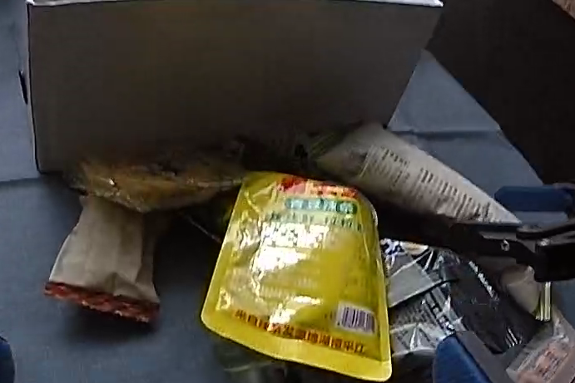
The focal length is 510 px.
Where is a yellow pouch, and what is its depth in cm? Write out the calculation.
Pixel: (299, 278)
Edges: (221, 249), (385, 290)
Size in pixels = √((385 - 221)² + (290 - 249)²) = 169 px
Physical size ≈ 8.4 cm
Depth = focal length · physical size / size in pixels = 510 · 8.4 / 169 = 25.3 cm
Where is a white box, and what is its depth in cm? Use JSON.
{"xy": [183, 23], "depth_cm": 27.3}
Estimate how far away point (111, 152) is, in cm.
30.2
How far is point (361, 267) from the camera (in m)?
0.24
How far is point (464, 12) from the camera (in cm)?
72.2
